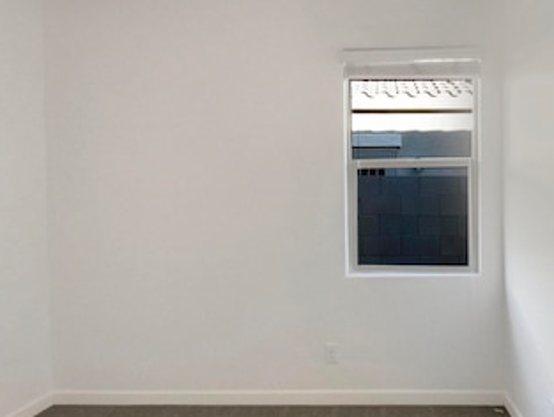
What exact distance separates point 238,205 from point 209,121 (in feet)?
1.91

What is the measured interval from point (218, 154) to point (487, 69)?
71.9 inches

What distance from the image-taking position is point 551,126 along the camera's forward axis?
208 centimetres

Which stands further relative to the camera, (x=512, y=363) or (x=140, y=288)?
(x=140, y=288)

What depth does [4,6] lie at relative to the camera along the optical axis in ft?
10.7

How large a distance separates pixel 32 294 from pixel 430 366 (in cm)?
259

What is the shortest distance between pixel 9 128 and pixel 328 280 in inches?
84.4

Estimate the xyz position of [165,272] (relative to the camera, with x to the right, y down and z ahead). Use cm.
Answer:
(-70, 43, 337)

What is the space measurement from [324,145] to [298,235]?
24.1 inches

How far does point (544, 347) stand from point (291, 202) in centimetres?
173

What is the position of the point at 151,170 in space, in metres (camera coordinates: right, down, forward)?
(-0.79, -0.24, 3.40)

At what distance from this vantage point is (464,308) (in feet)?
9.82

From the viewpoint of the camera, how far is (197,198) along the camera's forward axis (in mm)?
3340

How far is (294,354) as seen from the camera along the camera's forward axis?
10.5 ft

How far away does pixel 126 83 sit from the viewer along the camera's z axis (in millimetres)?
3444

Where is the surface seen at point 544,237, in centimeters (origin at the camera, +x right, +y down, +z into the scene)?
(130, 14, 218)

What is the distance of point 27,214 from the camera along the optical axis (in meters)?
3.39

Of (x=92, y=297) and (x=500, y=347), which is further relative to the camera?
(x=92, y=297)

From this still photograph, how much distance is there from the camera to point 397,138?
3.26 meters

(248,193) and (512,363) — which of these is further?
(248,193)

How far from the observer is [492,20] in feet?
9.76
